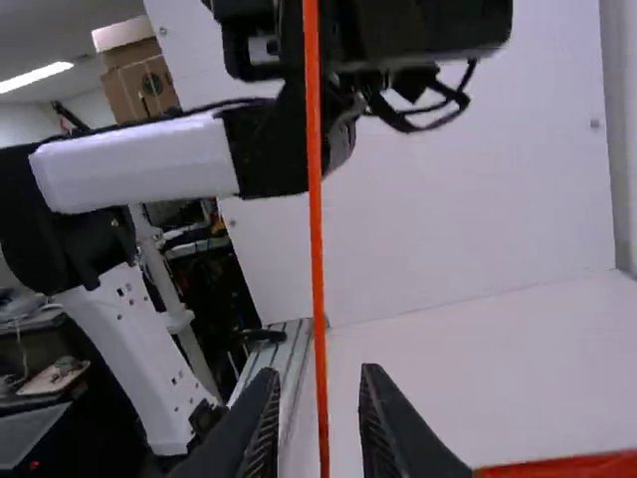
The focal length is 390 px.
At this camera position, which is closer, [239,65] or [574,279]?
[239,65]

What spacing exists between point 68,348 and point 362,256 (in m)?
1.318

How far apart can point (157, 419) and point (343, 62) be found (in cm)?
38.3

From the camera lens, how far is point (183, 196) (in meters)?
0.269

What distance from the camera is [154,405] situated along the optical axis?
0.376 m

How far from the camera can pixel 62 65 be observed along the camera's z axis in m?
3.860

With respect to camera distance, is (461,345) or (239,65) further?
(461,345)

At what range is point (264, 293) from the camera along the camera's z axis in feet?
2.939

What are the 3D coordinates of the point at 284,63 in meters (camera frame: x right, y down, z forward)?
(-0.012, -0.059, 0.128)

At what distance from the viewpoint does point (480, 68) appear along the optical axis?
2.293 feet

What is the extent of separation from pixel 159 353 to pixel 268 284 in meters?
0.509

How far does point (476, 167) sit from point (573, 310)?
320mm

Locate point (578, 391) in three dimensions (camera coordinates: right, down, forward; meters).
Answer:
(0.366, 0.209, 0.545)

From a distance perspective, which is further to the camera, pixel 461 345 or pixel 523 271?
pixel 523 271

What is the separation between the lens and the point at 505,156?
2.449 feet

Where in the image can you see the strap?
(314, 199)

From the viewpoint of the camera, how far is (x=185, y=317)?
115.9 cm

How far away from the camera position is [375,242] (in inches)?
32.61
